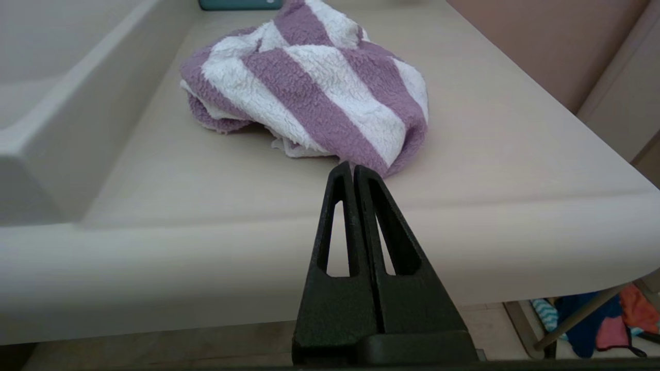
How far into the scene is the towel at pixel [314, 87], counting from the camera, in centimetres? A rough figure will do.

About 22 cm from the camera.

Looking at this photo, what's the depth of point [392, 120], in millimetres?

Roughly 212 mm.

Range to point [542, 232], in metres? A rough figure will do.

Maybe 0.21 m.

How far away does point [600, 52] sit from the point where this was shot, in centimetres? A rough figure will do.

Looks like 52 cm.

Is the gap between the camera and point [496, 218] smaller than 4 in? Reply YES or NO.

NO

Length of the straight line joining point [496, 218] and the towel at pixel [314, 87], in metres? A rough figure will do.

It comes to 0.14 m.

